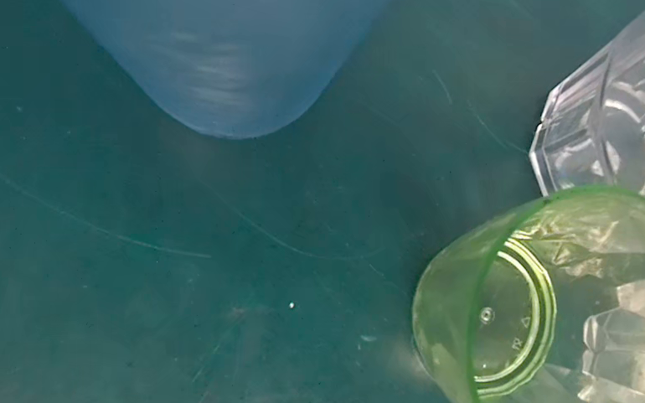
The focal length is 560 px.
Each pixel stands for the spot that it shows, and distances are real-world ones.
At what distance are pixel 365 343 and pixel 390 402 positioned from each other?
0.86 inches

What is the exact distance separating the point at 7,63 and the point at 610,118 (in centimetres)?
18.2

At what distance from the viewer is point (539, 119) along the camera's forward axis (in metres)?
0.212

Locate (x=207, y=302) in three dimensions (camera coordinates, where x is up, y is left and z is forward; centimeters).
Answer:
(-3.1, 3.6, 19.2)

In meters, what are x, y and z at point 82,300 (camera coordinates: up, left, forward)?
(-0.029, 0.072, 0.188)

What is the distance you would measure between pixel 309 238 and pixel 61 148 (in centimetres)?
8.1

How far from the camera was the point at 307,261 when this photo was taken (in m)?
0.197

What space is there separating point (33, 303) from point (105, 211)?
0.032m

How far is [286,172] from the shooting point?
199 mm

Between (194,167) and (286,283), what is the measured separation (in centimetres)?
4.7

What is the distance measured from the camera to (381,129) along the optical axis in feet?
0.669

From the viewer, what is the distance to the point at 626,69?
147 mm

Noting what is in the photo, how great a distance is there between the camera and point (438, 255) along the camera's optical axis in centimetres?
20.0

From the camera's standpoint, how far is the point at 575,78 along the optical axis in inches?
8.22

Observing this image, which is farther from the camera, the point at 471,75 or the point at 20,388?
the point at 471,75

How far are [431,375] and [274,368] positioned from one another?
2.19 inches

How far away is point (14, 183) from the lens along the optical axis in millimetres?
189

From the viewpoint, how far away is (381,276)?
0.656 feet

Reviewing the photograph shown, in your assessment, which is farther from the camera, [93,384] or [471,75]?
[471,75]

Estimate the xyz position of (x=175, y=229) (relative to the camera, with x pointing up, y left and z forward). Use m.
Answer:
(-0.009, 0.046, 0.193)
